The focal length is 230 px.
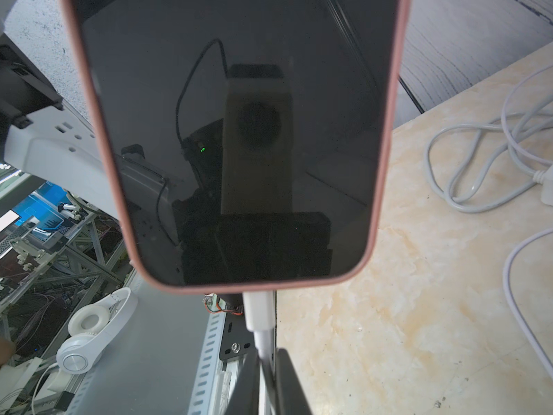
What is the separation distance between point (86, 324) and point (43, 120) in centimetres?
57.8

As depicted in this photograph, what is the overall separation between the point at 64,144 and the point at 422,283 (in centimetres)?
38.5

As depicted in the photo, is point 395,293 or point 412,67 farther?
point 412,67

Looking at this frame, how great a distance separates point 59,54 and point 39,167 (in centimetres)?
36.0

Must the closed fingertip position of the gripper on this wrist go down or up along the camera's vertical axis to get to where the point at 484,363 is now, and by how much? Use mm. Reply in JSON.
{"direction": "down", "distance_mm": 63}

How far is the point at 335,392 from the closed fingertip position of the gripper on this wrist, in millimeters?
189

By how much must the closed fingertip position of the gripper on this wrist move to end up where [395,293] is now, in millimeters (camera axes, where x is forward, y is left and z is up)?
(170, -132, -35)

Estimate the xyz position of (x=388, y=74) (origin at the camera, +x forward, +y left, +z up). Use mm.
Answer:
(54, -25, 27)

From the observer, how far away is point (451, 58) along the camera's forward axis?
455 mm

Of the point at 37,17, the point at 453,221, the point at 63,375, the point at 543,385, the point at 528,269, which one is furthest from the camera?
the point at 63,375

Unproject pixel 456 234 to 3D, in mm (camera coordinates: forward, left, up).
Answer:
(272, -205, -30)

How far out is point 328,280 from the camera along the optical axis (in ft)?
0.22

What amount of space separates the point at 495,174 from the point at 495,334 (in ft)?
0.62

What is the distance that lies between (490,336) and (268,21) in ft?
0.90

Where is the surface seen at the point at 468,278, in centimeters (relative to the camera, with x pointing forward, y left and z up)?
(23.5, -19.1, -6.7)

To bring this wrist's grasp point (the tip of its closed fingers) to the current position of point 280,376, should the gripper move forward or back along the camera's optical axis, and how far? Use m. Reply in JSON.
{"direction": "back", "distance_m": 0.018}

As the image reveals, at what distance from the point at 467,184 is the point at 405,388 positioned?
241 mm

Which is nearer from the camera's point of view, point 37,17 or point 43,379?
point 37,17

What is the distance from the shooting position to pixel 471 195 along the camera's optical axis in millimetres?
279

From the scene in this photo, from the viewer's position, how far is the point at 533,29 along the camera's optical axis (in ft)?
1.40

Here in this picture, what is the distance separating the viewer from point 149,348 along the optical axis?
43.0 cm

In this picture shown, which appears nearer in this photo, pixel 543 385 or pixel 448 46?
pixel 543 385

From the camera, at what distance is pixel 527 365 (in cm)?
17.8

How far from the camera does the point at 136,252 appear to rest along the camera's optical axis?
0.06 m

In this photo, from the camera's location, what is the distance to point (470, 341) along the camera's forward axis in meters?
0.20

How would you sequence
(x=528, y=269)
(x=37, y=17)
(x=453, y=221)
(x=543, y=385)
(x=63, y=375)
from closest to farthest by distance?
(x=543, y=385), (x=528, y=269), (x=453, y=221), (x=37, y=17), (x=63, y=375)

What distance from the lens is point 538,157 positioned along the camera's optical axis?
11.20 inches
